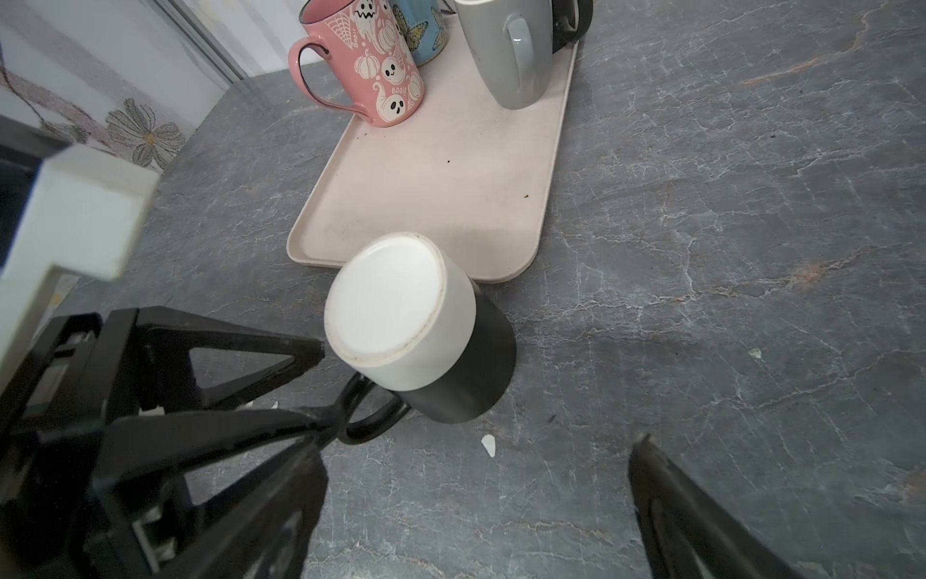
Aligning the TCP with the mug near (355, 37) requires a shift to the left.
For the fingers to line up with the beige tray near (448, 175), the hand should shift 23 millimetres to the left.
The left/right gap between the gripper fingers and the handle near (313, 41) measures 153 millimetres to the left.
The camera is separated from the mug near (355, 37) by 317 millimetres.
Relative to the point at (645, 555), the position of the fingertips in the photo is higher.
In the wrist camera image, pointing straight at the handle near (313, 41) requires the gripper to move up.
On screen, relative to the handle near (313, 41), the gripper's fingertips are lower.
